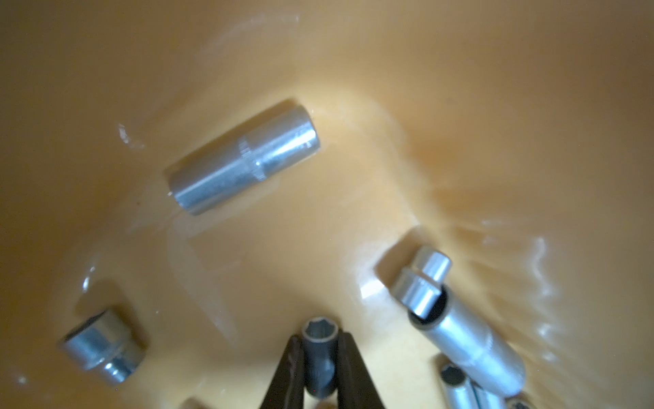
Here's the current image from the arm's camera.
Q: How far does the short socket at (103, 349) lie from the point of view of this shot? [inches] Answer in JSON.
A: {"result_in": 3.2}
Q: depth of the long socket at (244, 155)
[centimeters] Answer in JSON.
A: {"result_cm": 7.3}
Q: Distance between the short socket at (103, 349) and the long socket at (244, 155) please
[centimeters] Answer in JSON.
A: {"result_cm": 8.1}
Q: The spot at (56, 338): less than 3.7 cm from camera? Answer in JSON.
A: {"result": false}
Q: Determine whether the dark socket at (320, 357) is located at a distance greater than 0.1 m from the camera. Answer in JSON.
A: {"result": false}
